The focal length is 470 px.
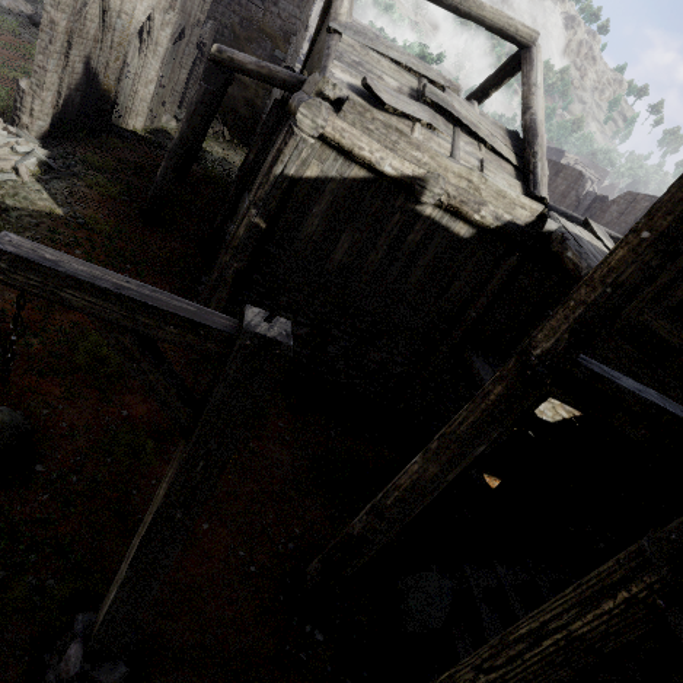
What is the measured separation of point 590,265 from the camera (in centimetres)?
821

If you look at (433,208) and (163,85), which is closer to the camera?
(433,208)

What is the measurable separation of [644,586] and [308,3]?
30591 millimetres

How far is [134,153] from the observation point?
17.0m

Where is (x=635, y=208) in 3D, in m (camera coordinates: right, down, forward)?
(20.90, -9.41, 36.88)

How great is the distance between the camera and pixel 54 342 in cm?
771

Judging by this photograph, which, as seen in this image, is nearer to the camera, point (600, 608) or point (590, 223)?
point (600, 608)

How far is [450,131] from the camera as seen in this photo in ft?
31.4

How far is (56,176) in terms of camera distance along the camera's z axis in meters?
12.2

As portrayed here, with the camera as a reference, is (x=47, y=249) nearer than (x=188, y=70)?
Yes

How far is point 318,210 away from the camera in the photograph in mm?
9031

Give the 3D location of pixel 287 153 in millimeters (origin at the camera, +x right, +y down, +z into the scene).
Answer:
(-992, -3252, 8264)

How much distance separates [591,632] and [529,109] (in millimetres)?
10908

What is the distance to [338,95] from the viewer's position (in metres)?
8.39

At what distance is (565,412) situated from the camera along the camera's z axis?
12.1 meters

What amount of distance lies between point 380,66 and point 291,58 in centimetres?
2377

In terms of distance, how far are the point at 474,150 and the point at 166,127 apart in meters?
19.1

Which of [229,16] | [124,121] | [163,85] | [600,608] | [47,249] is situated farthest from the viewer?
[229,16]

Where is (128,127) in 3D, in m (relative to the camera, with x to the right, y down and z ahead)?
(-9.34, -9.28, 19.91)

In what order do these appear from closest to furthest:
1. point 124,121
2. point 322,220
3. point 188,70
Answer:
point 322,220
point 124,121
point 188,70

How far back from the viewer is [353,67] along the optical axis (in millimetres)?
8951

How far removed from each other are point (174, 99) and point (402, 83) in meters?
18.7

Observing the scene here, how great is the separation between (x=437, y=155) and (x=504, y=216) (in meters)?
1.81
